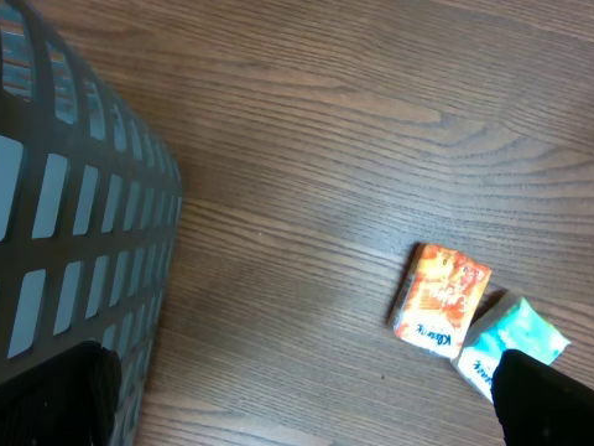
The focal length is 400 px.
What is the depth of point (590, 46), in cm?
32.8
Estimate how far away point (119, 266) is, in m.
0.199
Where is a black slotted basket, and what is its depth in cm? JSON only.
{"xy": [43, 187], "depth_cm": 12.0}
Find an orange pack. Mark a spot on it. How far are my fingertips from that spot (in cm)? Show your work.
Where the fingertips would meet: pixel (299, 367), depth ≈ 9.5 cm
Orange pack: pixel (444, 285), depth ≈ 30.3 cm
Forward = object depth - fingertip depth = 30.3 - 9.5 = 20.8 cm
Right of the fingertips ≈ 10.8 cm
Down from the fingertips ≈ 1.2 cm
Straight-line distance = √(forward² + right² + down²) = √(20.8² + 10.8² + 1.2²) = 23.5 cm
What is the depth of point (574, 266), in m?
0.327
